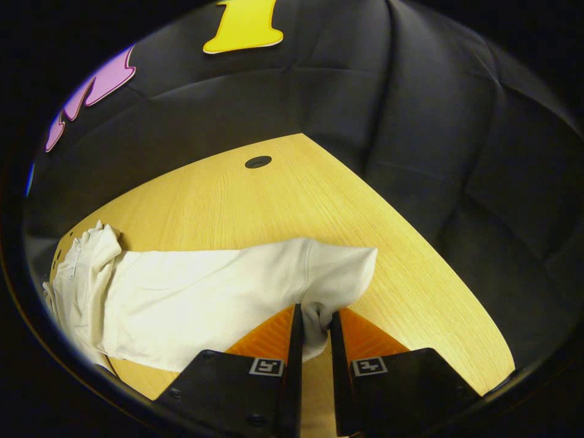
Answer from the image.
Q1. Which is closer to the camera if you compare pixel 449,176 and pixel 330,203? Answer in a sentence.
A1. Between pixel 449,176 and pixel 330,203, the one closer to the camera is pixel 330,203.

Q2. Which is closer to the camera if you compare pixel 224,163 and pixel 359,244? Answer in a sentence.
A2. Between pixel 224,163 and pixel 359,244, the one closer to the camera is pixel 359,244.

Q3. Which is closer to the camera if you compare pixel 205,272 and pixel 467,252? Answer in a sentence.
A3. Between pixel 205,272 and pixel 467,252, the one closer to the camera is pixel 205,272.

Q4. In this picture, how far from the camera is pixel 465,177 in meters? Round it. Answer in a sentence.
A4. From the lens, pixel 465,177 is about 0.30 m away.

